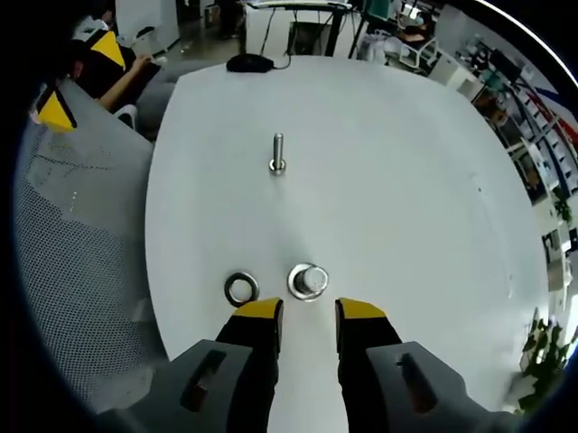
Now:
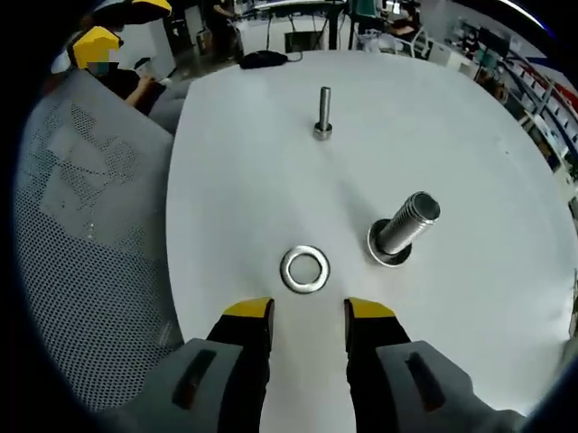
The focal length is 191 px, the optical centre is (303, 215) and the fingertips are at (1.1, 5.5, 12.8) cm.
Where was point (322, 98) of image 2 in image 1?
[275, 143]
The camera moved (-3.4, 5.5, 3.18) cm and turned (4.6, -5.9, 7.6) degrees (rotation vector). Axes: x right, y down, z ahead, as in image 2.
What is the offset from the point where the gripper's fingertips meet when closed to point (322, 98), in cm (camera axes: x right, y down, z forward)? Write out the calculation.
In image 1: (275, 143)
Lens distortion: too large to triangulate
Depth ≈ 15.2 cm
Right of the camera ≈ 1.8 cm
Down from the camera ≈ -10.8 cm
Offset = (right, down, depth) − fingertips = (1.8, -10.8, 15.2) − (1.1, 5.5, 12.8) = (0.7, -16.3, 2.4) cm
Between the fingers? no
